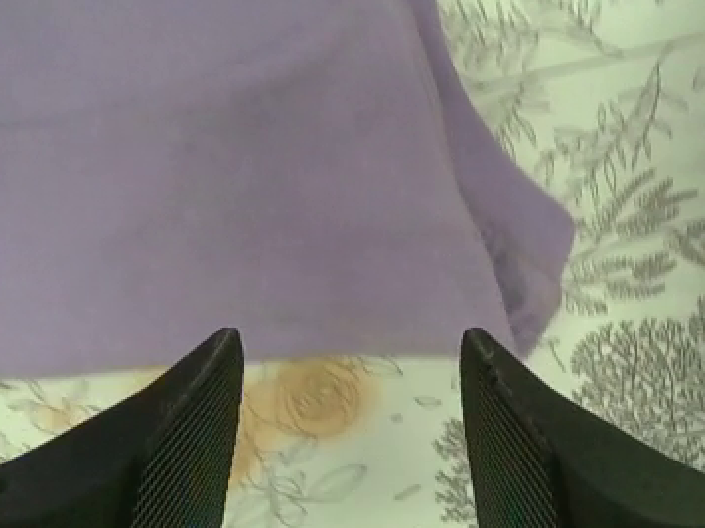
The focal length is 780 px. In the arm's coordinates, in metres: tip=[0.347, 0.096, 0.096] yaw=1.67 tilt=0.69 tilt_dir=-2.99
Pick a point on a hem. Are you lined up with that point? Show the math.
Hem: at (98, 334)
Spot straight below the gripper: (366, 257)
Error right in the picture ≈ -0.083 m
Error up in the picture ≈ -0.026 m
Picture right, in the arm's axes = (cos(yaw), sin(yaw)) = (cos(1.67), sin(1.67)) = (-0.099, 0.995)
Picture up, in the arm's axes = (-sin(yaw), cos(yaw)) = (-0.995, -0.099)
Move = error right * picture right + error up * picture up = -0.083 * (-0.099, 0.995) + (-0.026) * (-0.995, -0.099) = (0.034, -0.080) m
Goal = tip + move = (0.347, 0.096) + (0.034, -0.080) = (0.381, 0.016) m
Length of the move = sqrt(0.034^2 + (-0.080)^2) = 0.087 m
Lined up (within 0.02 m)? 0.087 >= 0.02, so no
